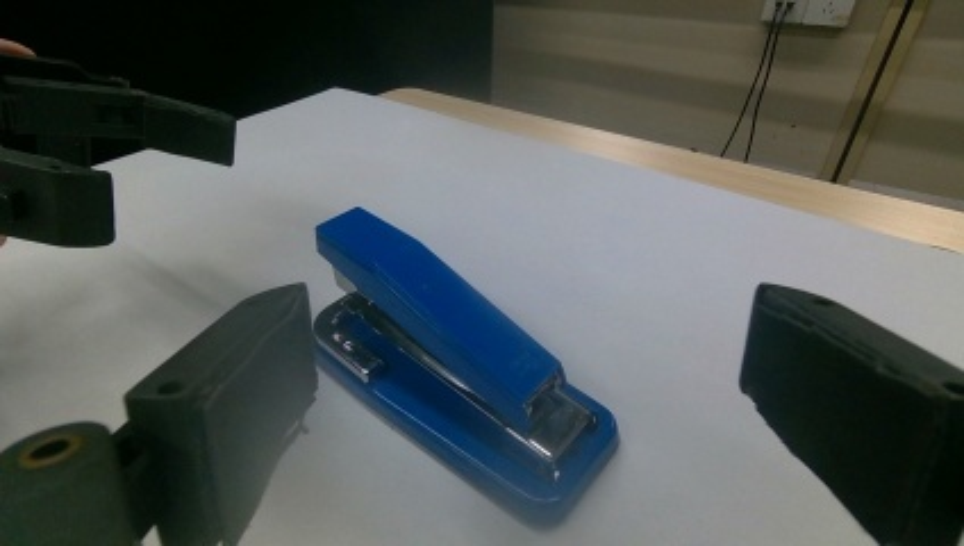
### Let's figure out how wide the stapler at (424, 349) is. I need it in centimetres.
Around 5.8 centimetres

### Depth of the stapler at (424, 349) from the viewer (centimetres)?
Around 18.6 centimetres

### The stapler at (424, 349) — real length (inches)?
Around 5.0 inches

